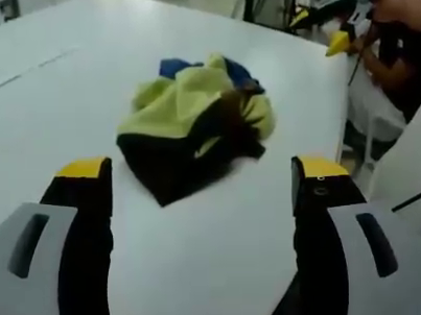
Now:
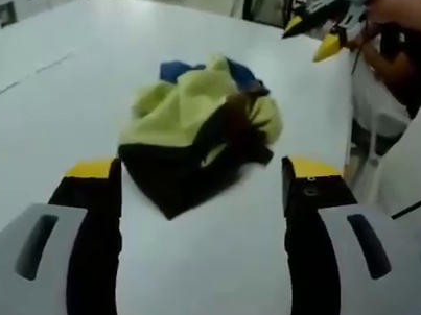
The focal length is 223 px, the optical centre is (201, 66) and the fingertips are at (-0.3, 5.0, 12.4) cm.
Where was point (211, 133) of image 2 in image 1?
[205, 126]
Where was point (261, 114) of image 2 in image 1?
[255, 111]
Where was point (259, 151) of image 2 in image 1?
[252, 146]
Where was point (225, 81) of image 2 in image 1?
[221, 79]
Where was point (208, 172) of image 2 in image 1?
[201, 163]
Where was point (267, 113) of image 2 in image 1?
[261, 110]
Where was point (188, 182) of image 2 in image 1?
[181, 171]
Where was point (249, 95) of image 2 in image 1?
[243, 92]
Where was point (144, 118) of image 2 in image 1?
[142, 110]
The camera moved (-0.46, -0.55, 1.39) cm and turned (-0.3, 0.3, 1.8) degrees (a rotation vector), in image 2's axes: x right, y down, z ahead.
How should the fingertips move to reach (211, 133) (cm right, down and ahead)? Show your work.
Same point in image 1: (205, 126)
Lens distortion: small
With the camera's turn undone = (205, 126) rotated by (0.3, -0.3, -1.8) degrees = (206, 125)
Parallax in y = 125 − 133 = -8 px, too small to triangulate
Depth ≈ 22.5 cm
Right of the camera ≈ 1.1 cm
Down from the camera ≈ 7.0 cm
From the fingertips = (right, down, depth) − fingertips = (1.1, 7.0, 22.5) − (-0.3, 5.0, 12.4) = (1.4, 2.0, 10.1) cm
If I closed now, would that point be between the fingertips? no
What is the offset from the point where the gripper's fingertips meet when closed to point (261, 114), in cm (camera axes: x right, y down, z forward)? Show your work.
Same point in image 1: (255, 111)
Lens distortion: small
With the camera's turn undone = (255, 111) rotated by (0.3, -0.3, -1.8) degrees = (255, 108)
Parallax in x = 255 − 261 = -6 px, too small to triangulate
Depth ≈ 27.9 cm
Right of the camera ≈ 7.9 cm
Down from the camera ≈ 6.2 cm
From the fingertips = (right, down, depth) − fingertips = (7.9, 6.2, 27.9) − (-0.3, 5.0, 12.4) = (8.2, 1.2, 15.5) cm
If I closed now, would that point be between the fingertips? no
